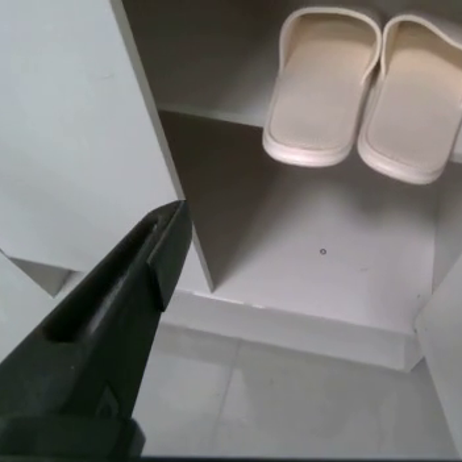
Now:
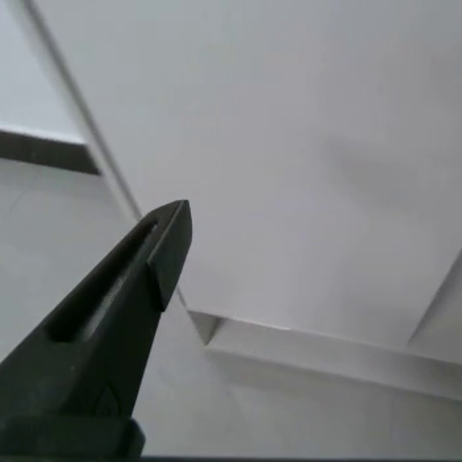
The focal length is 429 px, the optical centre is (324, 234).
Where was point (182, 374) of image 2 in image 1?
[33, 324]
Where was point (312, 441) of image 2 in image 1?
[149, 387]
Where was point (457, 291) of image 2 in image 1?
[275, 241]
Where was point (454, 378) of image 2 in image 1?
[294, 329]
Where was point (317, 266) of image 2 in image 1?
[65, 199]
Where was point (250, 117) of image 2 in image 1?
out of view
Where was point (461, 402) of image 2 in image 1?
[301, 353]
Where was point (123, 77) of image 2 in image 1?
out of view
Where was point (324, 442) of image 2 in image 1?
[161, 388]
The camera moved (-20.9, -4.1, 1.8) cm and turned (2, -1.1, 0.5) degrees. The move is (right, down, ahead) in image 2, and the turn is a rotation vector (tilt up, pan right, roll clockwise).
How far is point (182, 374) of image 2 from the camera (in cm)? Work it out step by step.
Match in image 1: (33, 324)
Lens distortion: small
With the camera's turn undone = (33, 324) rotated by (-2, 1.1, -0.5) degrees = (43, 341)
Shift in x = 43 - 182 = -139 px
Pixels from centre = 43 - 324 = -281 px
Depth = (focal length · move right - pixels from centre · move ahead) / shift = (429 · (-20.9) - (-281) · 1.8) / (-139) = (-8966.1 - (-505.8)) / (-139) = -8460.3 / (-139) = 60.9 cm
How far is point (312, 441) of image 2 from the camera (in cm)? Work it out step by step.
Match in image 1: (149, 387)
Lens distortion: small
With the camera's turn undone = (149, 387) rotated by (-2, 1.1, -0.5) degrees = (158, 404)
Shift in x = 158 - 312 = -154 px
Pixels from centre = 158 - 324 = -166 px
Depth = (focal length · move right - pixels from centre · move ahead) / shift = (429 · (-20.9) - (-166) · 1.8) / (-154) = (-8966.1 - (-298.8)) / (-154) = -8667.3 / (-154) = 56.3 cm
